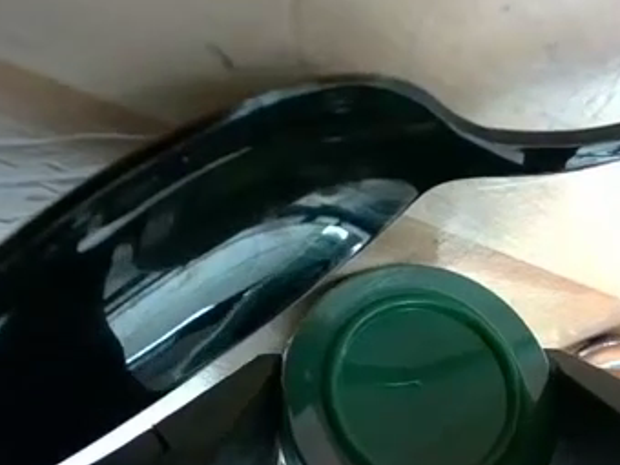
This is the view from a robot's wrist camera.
* **depth of point 303,227:** 0.065 m
* **deeper object, point 199,57 vs point 383,413:** point 383,413
* **closer to viewer point 498,157 vs point 469,243:** point 498,157
* **depth to point 245,283:** 0.069 m
* **distance camera to point 2,144:** 0.057 m
* **direct distance point 199,57–point 303,227:** 0.021 m
